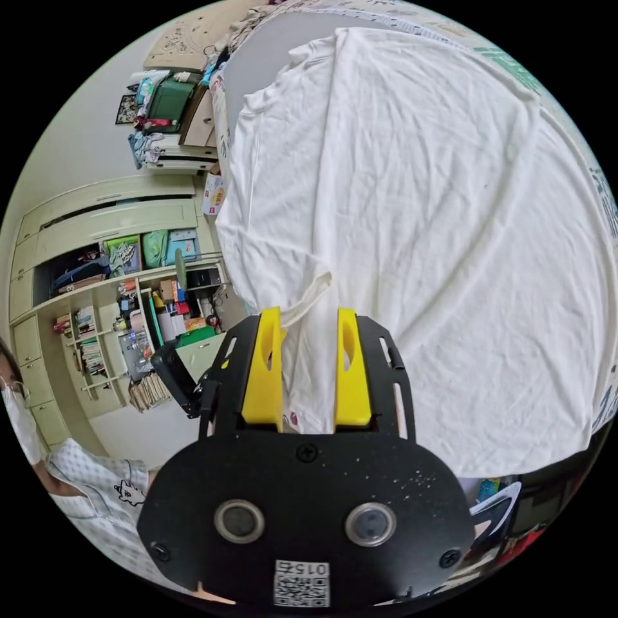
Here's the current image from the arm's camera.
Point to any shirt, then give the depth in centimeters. (438, 224), 12.4 centimetres
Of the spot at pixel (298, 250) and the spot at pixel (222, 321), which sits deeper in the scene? The spot at pixel (222, 321).
